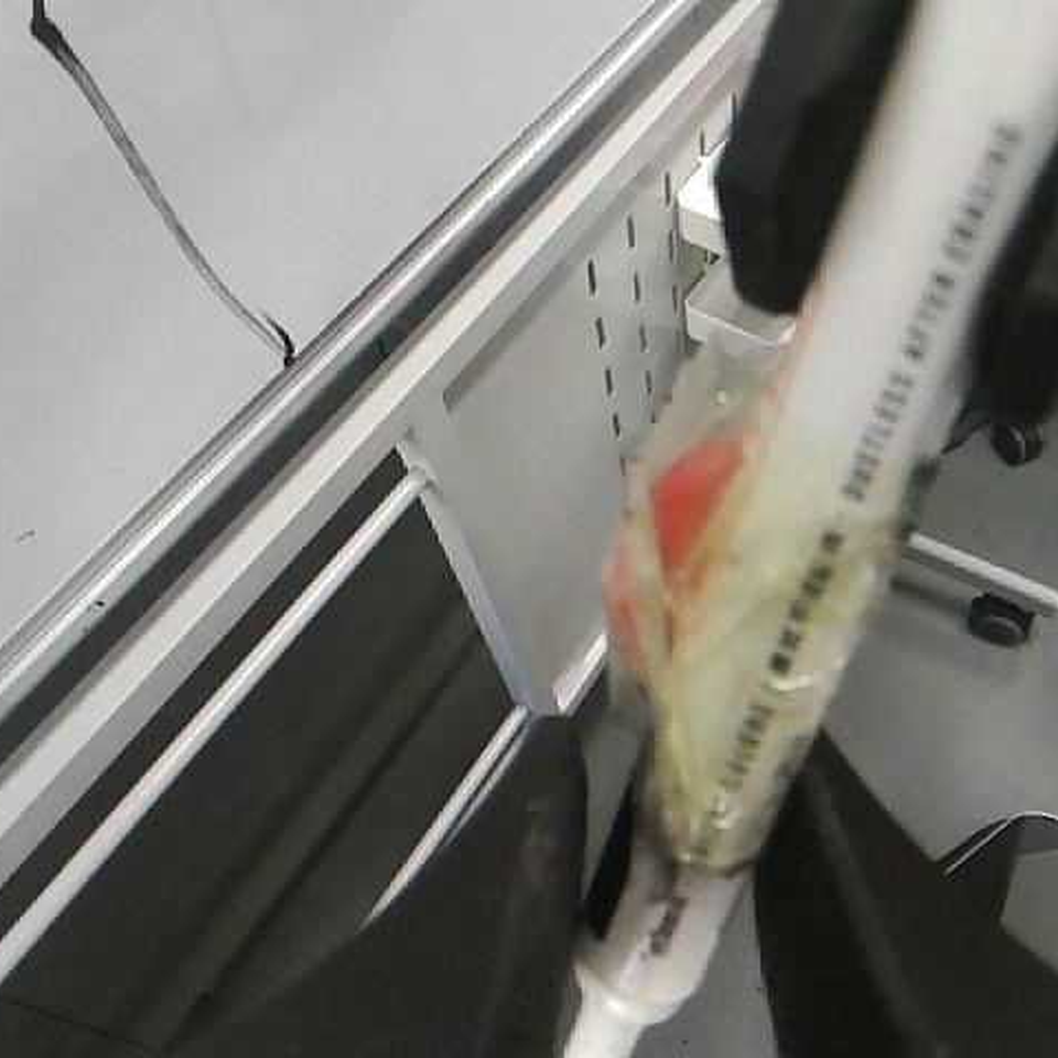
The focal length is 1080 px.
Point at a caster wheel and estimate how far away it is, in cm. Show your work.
Position in the image: (997, 622)
Endpoints: (968, 610), (1027, 633)
Size in pixels = sqrt((1027 - 968)**2 + (633 - 610)**2) = 63 px
Physical size ~ 6.8 cm
Depth = focal length * physical size / size in pixels = 1080 * 6.8 / 63 = 116.6 cm
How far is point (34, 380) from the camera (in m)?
0.309
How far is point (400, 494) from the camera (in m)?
0.497
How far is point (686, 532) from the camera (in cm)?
9.3
